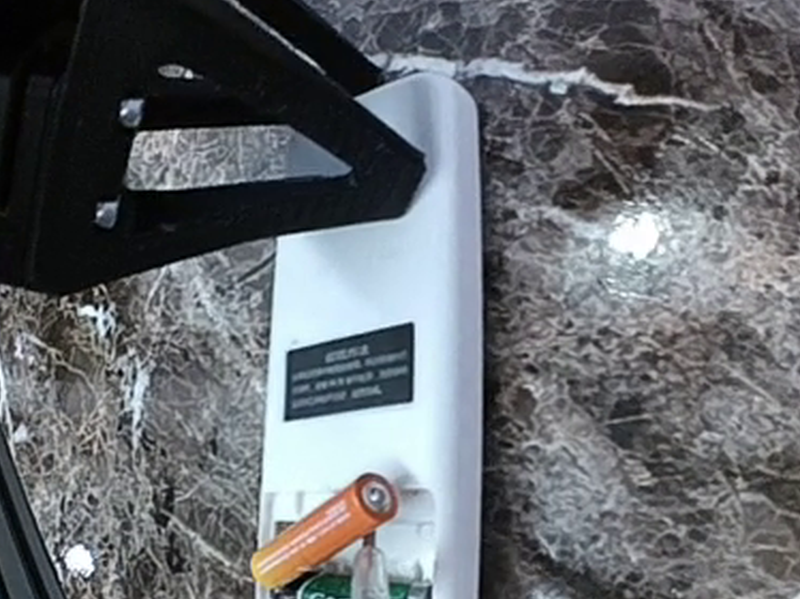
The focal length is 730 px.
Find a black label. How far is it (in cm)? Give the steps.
Pixel: (362, 371)
Edges: (343, 338), (354, 410)
Size in the image = sqrt((354 - 343)^2 + (410 - 338)^2) = 73 px
True size ≈ 1.7 cm
Distance from the camera = focal length * true size / size in the image = 730 * 1.7 / 73 = 17.0 cm
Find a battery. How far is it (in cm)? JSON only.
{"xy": [358, 510], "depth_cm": 13.6}
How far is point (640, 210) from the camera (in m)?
0.14
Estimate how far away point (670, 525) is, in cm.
12.7
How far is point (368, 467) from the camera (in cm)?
15.0
